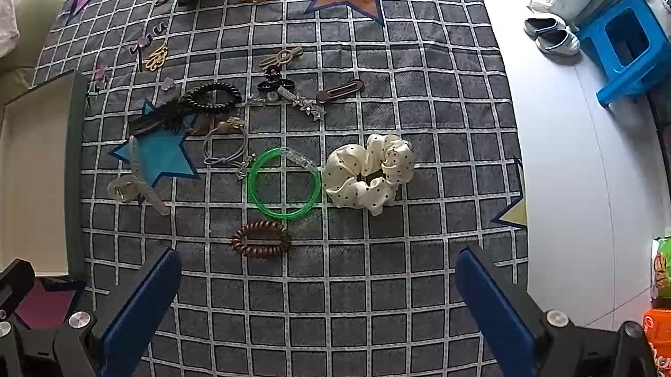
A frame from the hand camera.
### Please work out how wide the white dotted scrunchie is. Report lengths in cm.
about 8.7 cm

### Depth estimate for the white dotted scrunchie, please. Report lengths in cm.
about 33.1 cm

